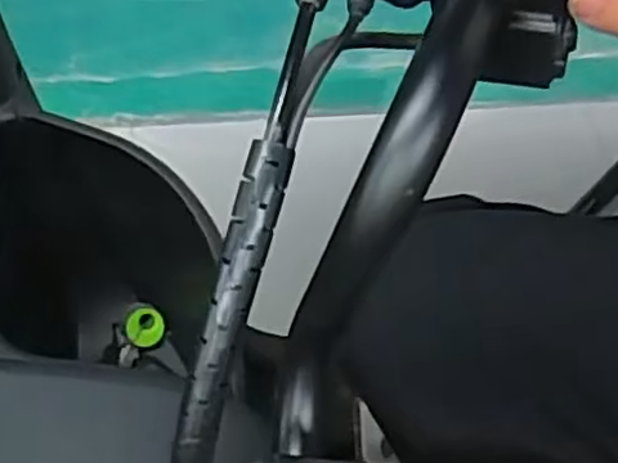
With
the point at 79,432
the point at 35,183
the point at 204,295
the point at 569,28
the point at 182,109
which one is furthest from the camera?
the point at 182,109

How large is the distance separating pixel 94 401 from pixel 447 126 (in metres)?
0.24

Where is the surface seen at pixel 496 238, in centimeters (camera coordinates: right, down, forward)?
(11.6, 0.4, 51.0)

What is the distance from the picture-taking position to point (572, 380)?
1.638 ft

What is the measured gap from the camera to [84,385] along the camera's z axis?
1.368 feet

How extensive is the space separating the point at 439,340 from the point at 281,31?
1.17 metres

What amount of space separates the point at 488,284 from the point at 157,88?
1058 mm

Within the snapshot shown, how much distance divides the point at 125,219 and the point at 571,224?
32.0cm

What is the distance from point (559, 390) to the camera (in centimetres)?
50.4

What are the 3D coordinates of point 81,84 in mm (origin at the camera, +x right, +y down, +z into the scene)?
(-393, -255, 1428)

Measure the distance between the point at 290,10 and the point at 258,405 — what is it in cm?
130.5

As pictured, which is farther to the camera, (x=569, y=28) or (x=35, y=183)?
(x=35, y=183)

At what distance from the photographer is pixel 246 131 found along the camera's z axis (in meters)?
1.40

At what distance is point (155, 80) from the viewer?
1463 millimetres

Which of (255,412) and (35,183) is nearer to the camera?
(255,412)

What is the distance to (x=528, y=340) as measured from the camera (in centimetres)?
49.9

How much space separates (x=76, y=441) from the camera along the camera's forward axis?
0.41 metres

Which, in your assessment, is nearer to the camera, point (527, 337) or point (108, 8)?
point (527, 337)

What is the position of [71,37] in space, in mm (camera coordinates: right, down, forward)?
(-432, -352, 1498)

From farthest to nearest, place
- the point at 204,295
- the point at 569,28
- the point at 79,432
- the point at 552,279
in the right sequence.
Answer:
1. the point at 204,295
2. the point at 552,279
3. the point at 79,432
4. the point at 569,28

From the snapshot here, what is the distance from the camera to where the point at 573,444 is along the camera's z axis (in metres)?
0.51

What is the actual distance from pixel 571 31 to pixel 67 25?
1352mm

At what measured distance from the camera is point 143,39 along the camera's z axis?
1.54 m
